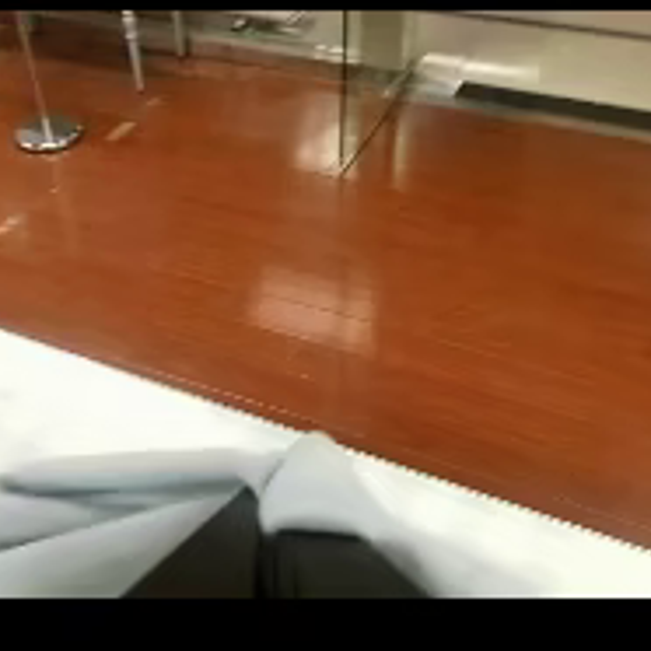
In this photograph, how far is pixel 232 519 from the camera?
0.545ft

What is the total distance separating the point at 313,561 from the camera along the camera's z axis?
0.147 m

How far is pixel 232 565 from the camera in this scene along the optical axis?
0.469 feet

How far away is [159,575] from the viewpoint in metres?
0.137
